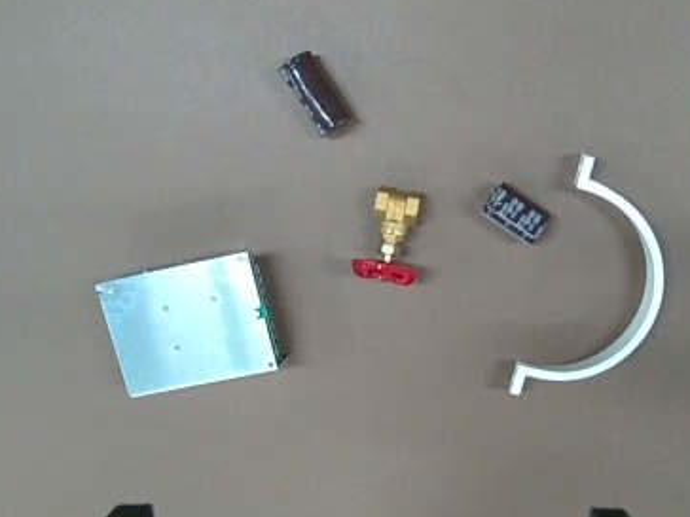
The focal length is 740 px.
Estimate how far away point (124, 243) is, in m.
0.618
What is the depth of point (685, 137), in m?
0.570
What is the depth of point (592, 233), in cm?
59.0
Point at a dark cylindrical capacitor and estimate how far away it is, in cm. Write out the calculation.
Pixel: (304, 72)
Edges: (294, 56), (340, 128)
Span in the image = √((340 - 294)² + (128 - 56)²) = 85 px
Physical span ≈ 6.3 cm
Depth = focal length × physical span / span in the image = 740 × 6.3 / 85 = 54.8 cm
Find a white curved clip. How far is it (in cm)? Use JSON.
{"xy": [620, 349], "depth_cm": 58.1}
